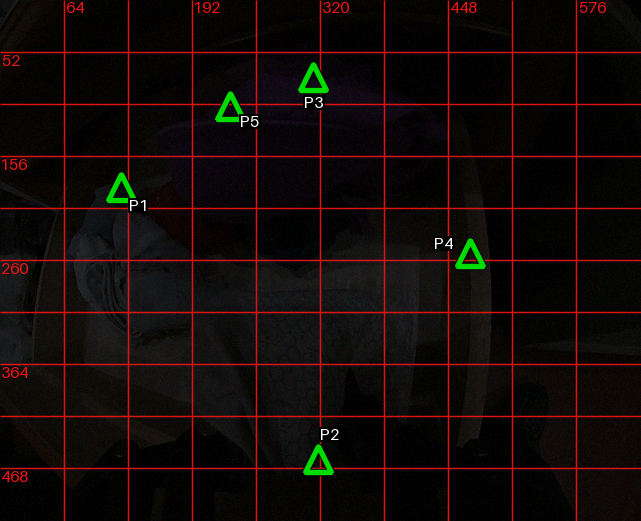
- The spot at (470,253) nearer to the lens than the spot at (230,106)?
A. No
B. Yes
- A
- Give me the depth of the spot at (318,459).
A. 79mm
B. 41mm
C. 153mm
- A
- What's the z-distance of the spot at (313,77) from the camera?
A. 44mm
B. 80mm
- B
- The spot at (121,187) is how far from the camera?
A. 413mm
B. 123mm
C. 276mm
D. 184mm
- C
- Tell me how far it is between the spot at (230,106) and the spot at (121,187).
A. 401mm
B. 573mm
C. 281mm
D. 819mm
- C
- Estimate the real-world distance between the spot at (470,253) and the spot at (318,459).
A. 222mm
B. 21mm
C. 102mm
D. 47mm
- C
